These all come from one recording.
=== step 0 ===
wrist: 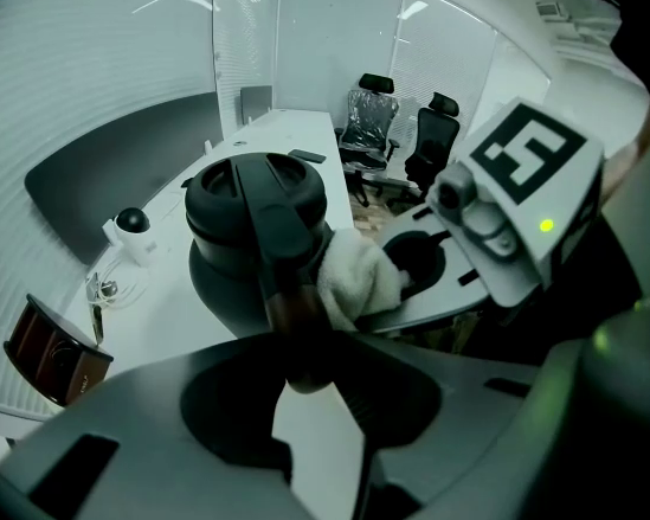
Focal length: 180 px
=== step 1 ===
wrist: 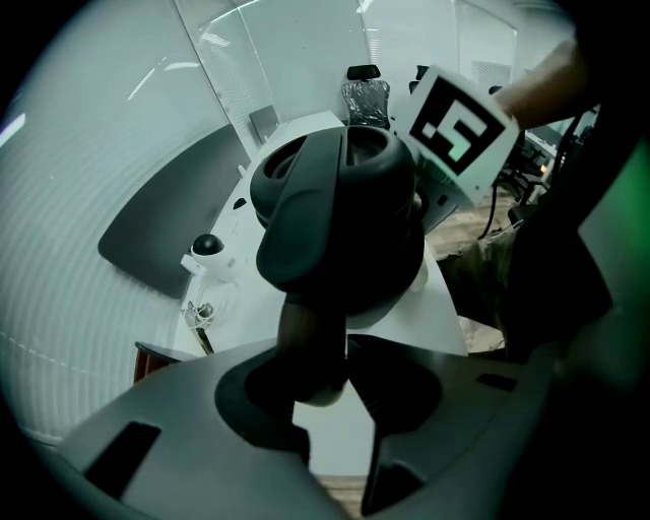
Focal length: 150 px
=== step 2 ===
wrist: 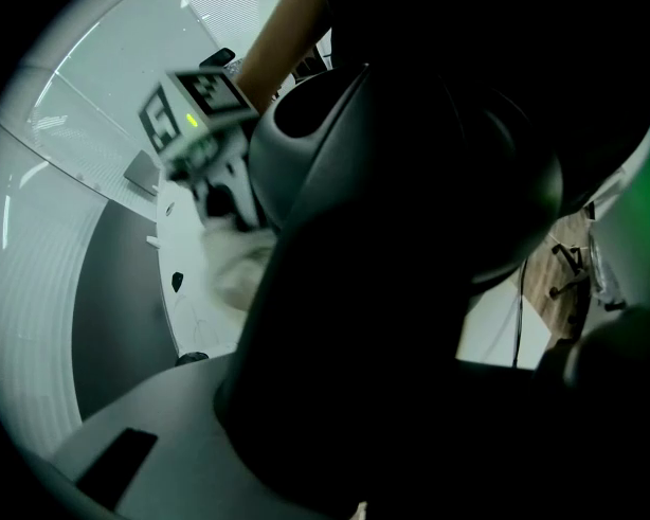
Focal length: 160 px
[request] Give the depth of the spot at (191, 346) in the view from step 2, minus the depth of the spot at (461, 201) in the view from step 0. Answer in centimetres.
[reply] 18.2 cm
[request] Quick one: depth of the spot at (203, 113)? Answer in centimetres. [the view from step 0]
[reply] Around 48.9 cm
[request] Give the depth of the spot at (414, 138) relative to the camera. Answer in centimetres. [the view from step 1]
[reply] Around 9.2 cm
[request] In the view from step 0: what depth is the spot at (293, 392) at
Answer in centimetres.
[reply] Around 20.3 cm
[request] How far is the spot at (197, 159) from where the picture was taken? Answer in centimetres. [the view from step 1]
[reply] Around 38.2 cm
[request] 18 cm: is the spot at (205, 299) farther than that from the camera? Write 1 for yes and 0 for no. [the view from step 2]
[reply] 1
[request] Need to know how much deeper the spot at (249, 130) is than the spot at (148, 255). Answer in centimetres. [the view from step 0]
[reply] Around 63.0 cm
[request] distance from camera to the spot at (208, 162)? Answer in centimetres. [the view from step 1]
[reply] Around 43.3 cm
